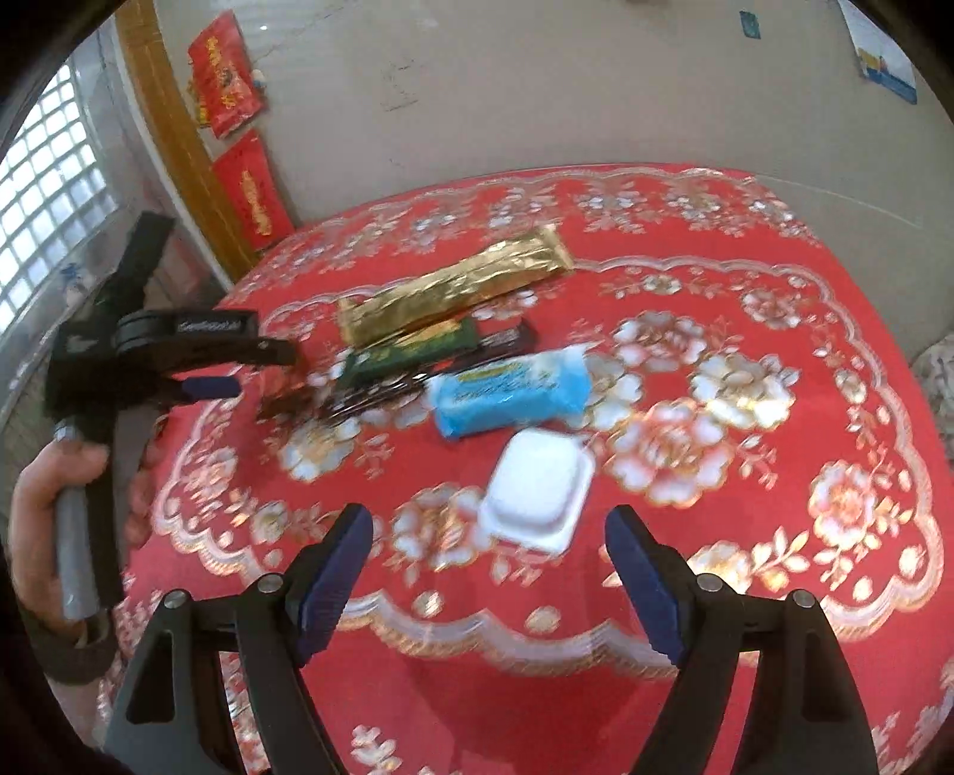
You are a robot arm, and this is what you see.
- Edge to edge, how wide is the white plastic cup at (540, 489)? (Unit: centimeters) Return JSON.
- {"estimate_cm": 4.2}
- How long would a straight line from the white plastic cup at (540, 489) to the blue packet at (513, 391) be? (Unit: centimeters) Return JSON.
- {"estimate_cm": 5.1}
